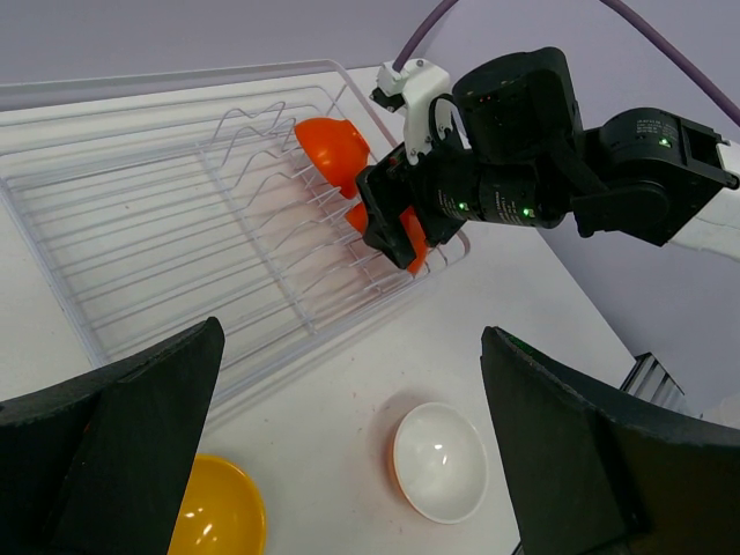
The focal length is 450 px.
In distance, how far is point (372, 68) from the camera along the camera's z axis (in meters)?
0.81

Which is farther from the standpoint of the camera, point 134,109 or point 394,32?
point 394,32

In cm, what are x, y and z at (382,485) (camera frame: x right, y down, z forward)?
(1.5, 21.5, 47.4)

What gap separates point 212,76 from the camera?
0.60 metres

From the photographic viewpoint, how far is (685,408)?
0.79 m

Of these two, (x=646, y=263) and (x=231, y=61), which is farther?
(x=646, y=263)

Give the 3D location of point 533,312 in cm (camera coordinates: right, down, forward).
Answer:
(26.1, 5.1, 71.3)

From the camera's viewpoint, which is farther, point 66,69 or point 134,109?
point 134,109

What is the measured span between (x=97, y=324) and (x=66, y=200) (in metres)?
0.14

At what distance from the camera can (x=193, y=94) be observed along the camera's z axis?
23.18 inches

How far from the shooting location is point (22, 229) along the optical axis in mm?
423

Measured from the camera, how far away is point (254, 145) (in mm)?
602

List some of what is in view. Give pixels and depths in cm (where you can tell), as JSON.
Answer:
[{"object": "clear dish rack", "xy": [140, 244]}, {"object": "yellow bowl", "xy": [214, 510], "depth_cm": 36.6}]

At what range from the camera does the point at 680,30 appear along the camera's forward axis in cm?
61.2

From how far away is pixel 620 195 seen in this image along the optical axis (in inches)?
10.92

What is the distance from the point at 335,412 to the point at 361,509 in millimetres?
99

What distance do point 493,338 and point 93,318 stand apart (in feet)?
1.34

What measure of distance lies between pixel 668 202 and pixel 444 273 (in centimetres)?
39.6
